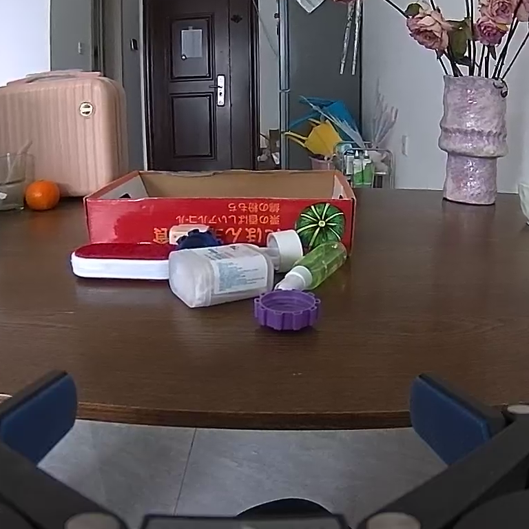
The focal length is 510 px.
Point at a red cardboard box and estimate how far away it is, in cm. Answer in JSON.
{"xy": [138, 207], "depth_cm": 59.4}
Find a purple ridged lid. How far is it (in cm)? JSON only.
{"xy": [279, 310], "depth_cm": 41.2}
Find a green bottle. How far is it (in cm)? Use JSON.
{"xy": [322, 263], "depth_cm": 50.4}
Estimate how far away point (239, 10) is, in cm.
469.4
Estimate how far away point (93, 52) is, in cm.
363.5
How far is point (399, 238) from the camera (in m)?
0.665
